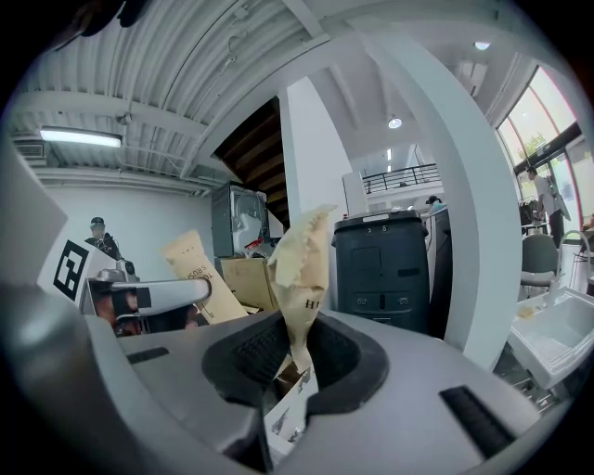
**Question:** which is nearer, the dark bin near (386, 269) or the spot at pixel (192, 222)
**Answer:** the dark bin near (386, 269)

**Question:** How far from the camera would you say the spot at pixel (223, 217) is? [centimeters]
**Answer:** 145.6 cm

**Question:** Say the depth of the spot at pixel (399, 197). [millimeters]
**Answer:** 4510 mm

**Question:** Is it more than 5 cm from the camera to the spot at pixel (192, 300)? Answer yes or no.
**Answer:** yes

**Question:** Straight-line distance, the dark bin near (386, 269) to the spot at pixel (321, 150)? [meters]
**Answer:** 1.326 m

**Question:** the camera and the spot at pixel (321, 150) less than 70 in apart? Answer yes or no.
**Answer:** yes

